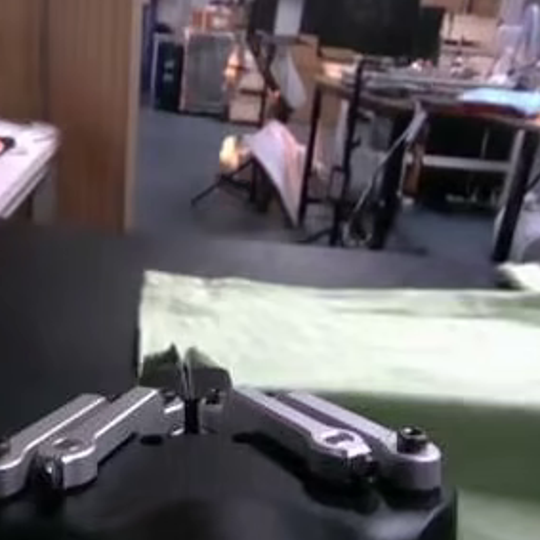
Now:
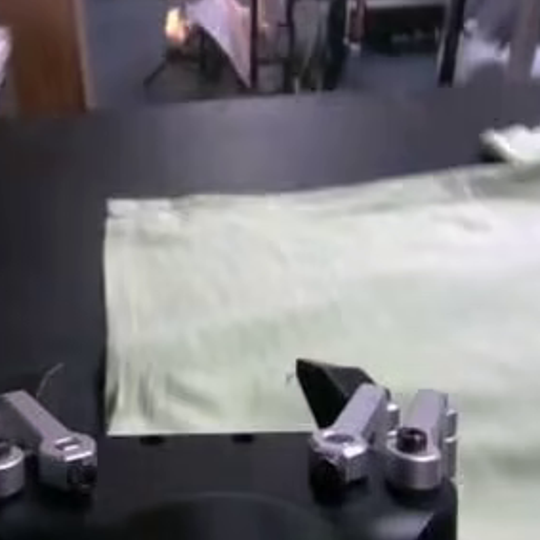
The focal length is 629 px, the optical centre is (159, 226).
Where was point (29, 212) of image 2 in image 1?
[17, 344]
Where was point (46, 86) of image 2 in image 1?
[86, 193]
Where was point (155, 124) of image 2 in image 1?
[188, 258]
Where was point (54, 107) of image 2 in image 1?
[90, 215]
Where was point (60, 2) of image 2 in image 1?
[115, 112]
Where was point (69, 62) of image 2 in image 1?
[114, 172]
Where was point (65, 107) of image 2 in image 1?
[102, 217]
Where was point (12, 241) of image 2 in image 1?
out of view
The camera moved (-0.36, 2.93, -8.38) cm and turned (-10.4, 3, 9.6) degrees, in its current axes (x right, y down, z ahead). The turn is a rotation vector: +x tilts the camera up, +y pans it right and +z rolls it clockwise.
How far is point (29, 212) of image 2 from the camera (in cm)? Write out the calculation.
Match in image 1: (17, 344)
Lens distortion: small
Corrected for the turn = (17, 344) rotated by (10.4, -3, -9.6) degrees = (-3, 254)
Shift in y = 254 - 212 = 42 px
Pixels from centre = 254 - 226 = 28 px
Depth = (focal length * move down - pixels from centre * move ahead) / shift = (629 * 2.93 - 28 * (-8.38)) / 42 = (1842.97 - (-234.64)) / 42 = 2077.61 / 42 = 49.5 cm
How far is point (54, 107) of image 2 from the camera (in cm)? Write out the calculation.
Match in image 1: (90, 215)
Lens distortion: small
Corrected for the turn = (90, 215) rotated by (10.4, -3, -9.6) degrees = (44, 114)
Shift in x = 44 - 54 = -10 px
Pixels from centre = 44 - 159 = -115 px
Depth = (focal length * move right - pixels from centre * move ahead) / shift = (629 * (-0.36) - (-115) * (-8.38)) / (-10) = (-226.44 - 963.7) / (-10) = -1190.14 / (-10) = 119.0 cm
